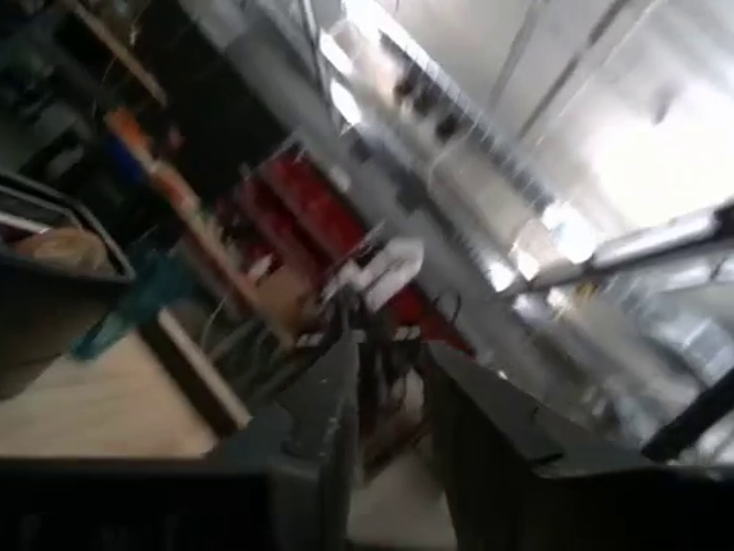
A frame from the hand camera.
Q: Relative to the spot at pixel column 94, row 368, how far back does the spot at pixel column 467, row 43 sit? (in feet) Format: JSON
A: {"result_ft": 9.7}
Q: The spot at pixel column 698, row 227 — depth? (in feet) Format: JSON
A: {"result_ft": 7.1}
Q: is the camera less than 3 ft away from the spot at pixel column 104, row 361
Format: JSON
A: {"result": true}
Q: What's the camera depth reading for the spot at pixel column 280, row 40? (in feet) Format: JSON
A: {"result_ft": 16.3}
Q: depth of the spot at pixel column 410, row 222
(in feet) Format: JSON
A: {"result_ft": 16.4}
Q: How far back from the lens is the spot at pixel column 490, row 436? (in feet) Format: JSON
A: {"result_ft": 0.2}
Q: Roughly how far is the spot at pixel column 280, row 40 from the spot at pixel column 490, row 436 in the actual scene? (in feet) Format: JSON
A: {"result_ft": 18.1}
